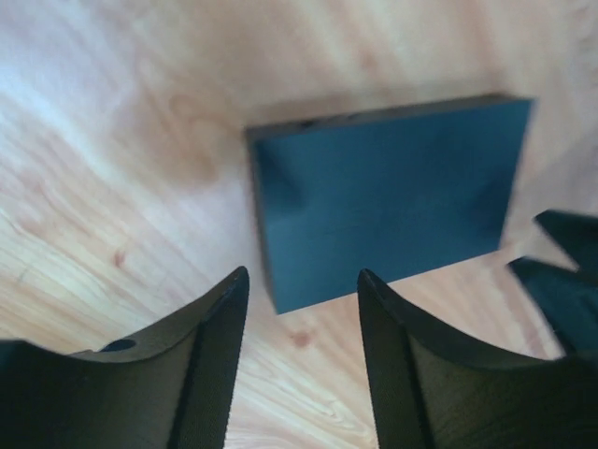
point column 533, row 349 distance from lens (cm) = 38
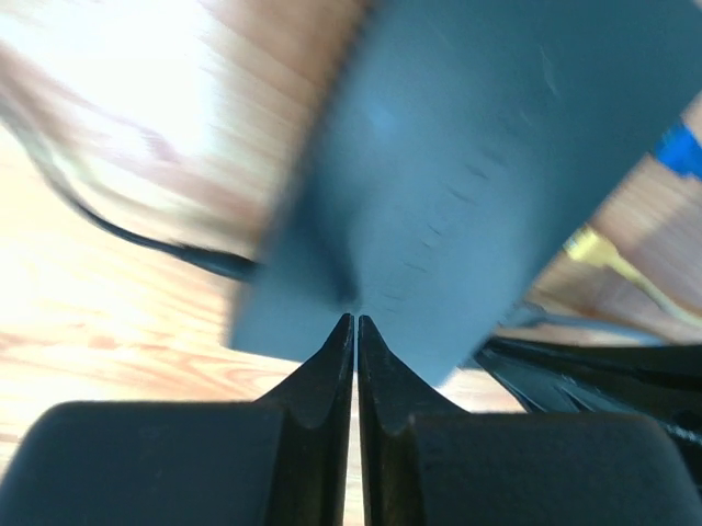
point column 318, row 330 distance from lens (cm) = 15
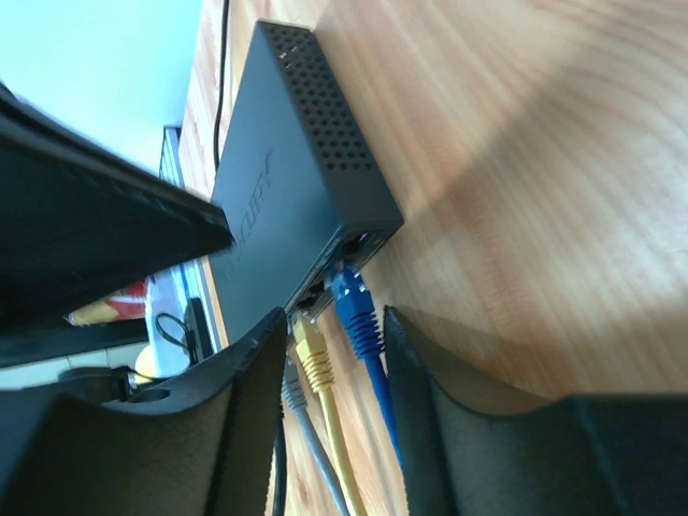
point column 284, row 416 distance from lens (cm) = 25
